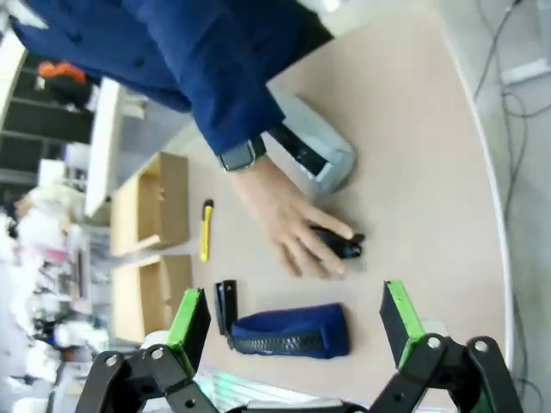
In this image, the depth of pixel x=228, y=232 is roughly 68 cm.
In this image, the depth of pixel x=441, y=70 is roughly 35 cm.
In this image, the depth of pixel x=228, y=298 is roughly 62 cm.
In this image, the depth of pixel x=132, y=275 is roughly 90 cm.
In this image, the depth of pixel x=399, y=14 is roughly 40 cm.
